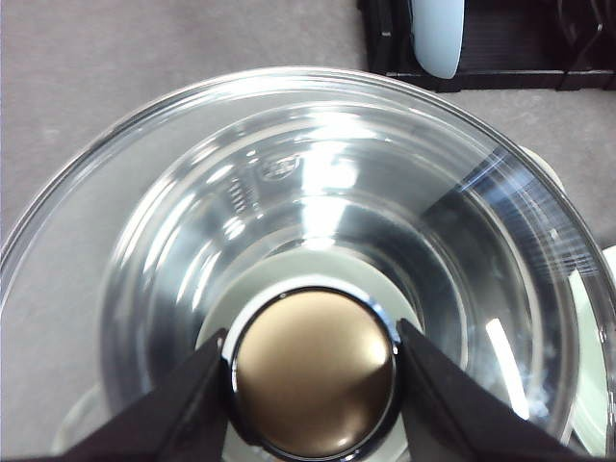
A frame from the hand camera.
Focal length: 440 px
Work out how far the spot at pixel (149,113) is from the camera's viewpoint. Give it in inches.
=> 7.0
Work out how far the spot at pixel (324,176) is from the camera's viewpoint. Give it in inches.
=> 8.0
Work out how far the spot at pixel (243,366) is from the camera's viewpoint. Give it in inches.
=> 4.2
Work out how far the spot at pixel (8,177) is from the camera's viewpoint. Give it in inches.
=> 15.1
Work out how far the spot at pixel (298,425) is from the camera's viewpoint. Give it in inches.
=> 4.0
